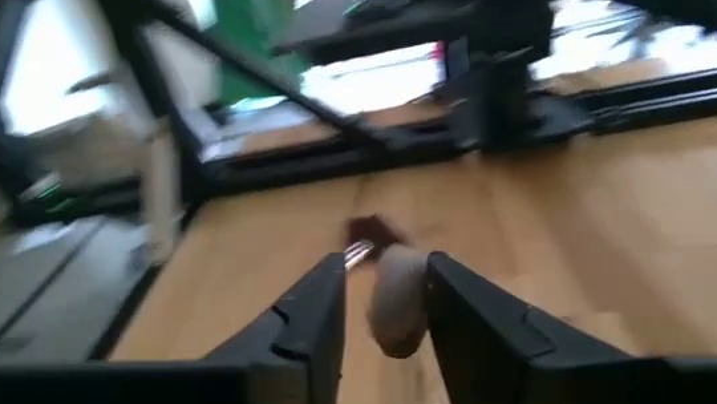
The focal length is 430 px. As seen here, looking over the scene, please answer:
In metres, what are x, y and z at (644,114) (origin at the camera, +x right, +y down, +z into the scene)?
(0.288, -0.088, 0.431)

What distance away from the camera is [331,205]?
1.439ft

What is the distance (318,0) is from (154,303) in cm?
105.1

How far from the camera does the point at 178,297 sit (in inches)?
14.46

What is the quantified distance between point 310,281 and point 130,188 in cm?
53.1

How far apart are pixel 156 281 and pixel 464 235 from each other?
11.06 inches

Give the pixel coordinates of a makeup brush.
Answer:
(398, 303)

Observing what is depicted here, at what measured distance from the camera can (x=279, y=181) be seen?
1.602 feet

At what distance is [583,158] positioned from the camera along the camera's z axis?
412 mm

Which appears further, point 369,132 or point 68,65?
point 68,65

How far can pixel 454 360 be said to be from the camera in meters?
0.084

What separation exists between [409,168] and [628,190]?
0.667 ft

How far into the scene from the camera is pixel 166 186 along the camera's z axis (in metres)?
0.440

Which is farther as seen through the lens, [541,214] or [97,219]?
[97,219]

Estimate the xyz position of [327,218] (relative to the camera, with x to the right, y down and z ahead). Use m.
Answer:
(-0.030, 0.016, 0.420)

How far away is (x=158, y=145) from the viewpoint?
17.53 inches

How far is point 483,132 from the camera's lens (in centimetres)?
45.3
